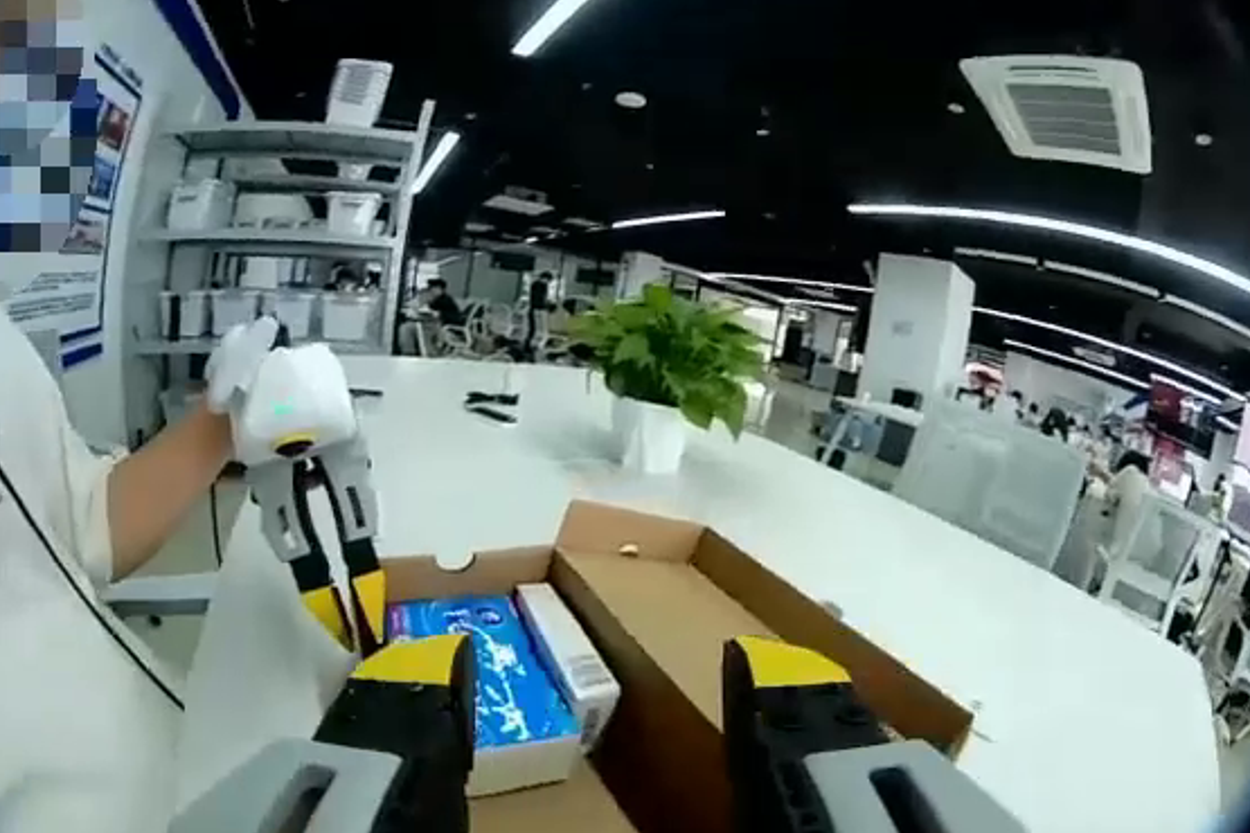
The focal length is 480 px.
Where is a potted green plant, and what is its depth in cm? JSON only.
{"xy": [672, 356], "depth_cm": 76.4}
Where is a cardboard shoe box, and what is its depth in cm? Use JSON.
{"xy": [652, 597], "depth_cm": 32.5}
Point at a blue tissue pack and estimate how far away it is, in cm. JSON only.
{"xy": [523, 712], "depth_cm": 22.5}
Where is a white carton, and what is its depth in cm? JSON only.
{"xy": [586, 683], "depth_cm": 24.6}
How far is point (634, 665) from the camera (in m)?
0.25
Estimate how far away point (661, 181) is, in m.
4.37
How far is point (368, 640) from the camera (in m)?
0.25
